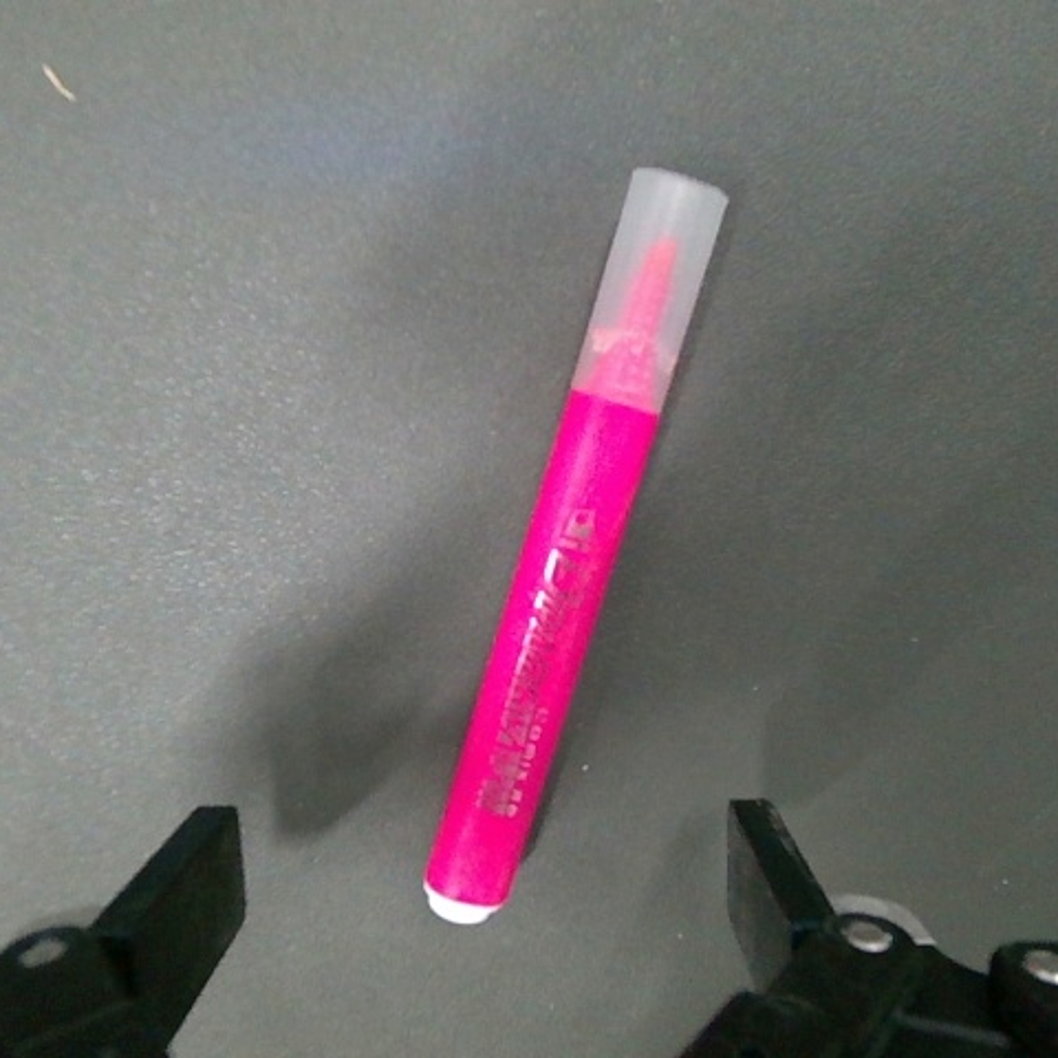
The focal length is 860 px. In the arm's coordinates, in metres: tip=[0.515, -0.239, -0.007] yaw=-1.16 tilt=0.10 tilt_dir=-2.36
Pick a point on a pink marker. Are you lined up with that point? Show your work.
Pink marker: at (569, 594)
Spot straight below the gripper: (488, 861)
Error right in the image ≈ 0.016 m
Error up in the image ≈ 0.054 m
Image right, in the arm's axes = (cos(yaw), sin(yaw)) = (cos(-1.16), sin(-1.16)) = (0.399, -0.917)
Image up, in the arm's axes = (-sin(yaw), cos(yaw)) = (0.917, 0.399)
Move = error right × image right + error up × image up = 0.016 × (0.399, -0.917) + 0.054 × (0.917, 0.399) = (0.056, 0.007) m
Goal = tip + move = (0.515, -0.239) + (0.056, 0.007) = (0.571, -0.232) m
Length of the move = √(0.056² + 0.007²) = 0.056 m
Lined up (within 0.02 m)? 0.056 ≥ 0.02, so no
